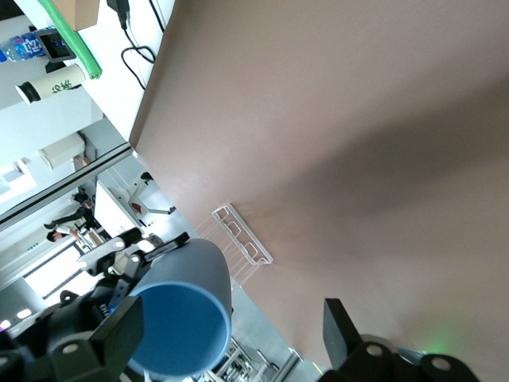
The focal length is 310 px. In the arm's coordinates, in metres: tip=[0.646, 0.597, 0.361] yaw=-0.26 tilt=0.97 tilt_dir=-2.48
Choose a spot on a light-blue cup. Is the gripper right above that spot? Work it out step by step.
Light-blue cup: at (167, 352)
Going straight down, the gripper lands at: (452, 67)
Error right in the picture ~ -0.055 m
Error up in the picture ~ -0.121 m
Picture right, in the arm's axes = (cos(yaw), sin(yaw)) = (cos(-0.26), sin(-0.26)) = (0.966, -0.257)
Picture up, in the arm's axes = (-sin(yaw), cos(yaw)) = (0.257, 0.966)
Move = error right * picture right + error up * picture up = -0.055 * (0.966, -0.257) + (-0.121) * (0.257, 0.966) = (-0.084, -0.103) m
New position = tip + move = (0.646, 0.597) + (-0.084, -0.103) = (0.562, 0.494) m
Length of the move = sqrt((-0.084)**2 + (-0.103)**2) = 0.133 m
Lined up (within 0.02 m)? 0.133 >= 0.02, so no
